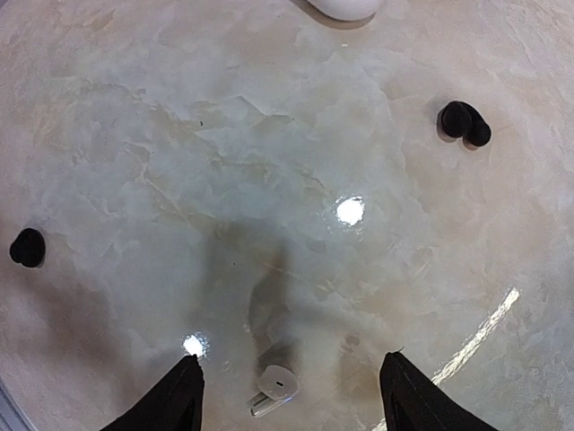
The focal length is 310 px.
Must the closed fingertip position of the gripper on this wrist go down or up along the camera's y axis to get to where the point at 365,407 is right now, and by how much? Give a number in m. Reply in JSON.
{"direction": "down", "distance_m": 0.041}

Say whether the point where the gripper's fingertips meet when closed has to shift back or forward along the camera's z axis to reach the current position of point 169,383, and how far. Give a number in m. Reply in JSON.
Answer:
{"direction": "back", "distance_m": 0.021}

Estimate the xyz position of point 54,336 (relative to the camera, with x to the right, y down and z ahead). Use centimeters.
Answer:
(-13.8, 7.2, 13.4)

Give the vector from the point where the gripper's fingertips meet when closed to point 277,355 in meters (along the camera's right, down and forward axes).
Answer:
(-0.006, 0.011, 0.037)

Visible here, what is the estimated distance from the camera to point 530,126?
0.436ft

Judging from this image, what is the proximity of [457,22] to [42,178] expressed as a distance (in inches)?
10.50

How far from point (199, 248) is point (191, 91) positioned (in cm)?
7.9

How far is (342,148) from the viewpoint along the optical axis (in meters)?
0.136

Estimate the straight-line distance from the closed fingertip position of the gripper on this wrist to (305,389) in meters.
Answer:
0.046

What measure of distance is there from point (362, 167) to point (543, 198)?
110 millimetres

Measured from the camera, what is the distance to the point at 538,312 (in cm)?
12.5

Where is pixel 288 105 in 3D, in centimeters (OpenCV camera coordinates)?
(0.0, -5.1, 13.9)

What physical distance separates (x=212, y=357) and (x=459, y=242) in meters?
0.129

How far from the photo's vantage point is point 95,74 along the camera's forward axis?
0.479 ft

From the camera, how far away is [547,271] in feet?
0.414

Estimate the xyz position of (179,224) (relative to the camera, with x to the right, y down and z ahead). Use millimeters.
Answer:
(-50, 5, 136)

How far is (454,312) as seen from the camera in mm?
128

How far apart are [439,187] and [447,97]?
49 mm

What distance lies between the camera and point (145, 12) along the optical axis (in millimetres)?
148

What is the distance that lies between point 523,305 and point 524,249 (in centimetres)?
3.1

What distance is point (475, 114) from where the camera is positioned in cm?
12.8

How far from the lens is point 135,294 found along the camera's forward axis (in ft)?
0.441
